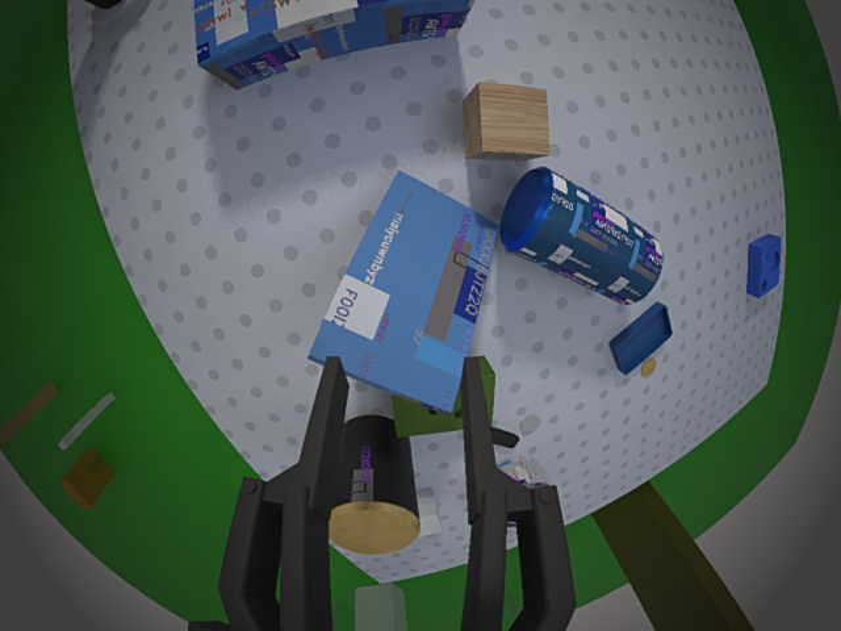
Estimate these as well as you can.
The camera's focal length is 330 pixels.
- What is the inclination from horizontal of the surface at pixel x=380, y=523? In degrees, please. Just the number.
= 0
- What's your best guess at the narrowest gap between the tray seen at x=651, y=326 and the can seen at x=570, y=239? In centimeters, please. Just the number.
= 6.0
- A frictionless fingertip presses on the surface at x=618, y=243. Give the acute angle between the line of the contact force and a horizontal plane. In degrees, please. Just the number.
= 81
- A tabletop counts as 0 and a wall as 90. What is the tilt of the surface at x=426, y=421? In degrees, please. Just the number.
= 1
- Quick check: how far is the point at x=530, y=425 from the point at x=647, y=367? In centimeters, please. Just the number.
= 15.6
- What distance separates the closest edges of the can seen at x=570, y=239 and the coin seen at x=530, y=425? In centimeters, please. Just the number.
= 14.1
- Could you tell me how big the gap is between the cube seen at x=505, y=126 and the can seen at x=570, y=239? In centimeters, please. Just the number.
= 0.6
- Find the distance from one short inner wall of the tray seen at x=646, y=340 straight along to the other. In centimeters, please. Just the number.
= 7.4
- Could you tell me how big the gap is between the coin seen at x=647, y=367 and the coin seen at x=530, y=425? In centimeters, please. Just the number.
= 13.5
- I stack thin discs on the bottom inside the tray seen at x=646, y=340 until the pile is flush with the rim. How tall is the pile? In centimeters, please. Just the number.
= 1.1
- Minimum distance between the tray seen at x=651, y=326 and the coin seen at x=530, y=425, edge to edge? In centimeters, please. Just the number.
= 10.1
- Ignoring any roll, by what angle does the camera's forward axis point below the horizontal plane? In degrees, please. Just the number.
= 69
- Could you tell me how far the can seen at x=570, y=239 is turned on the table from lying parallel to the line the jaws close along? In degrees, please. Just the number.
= 21
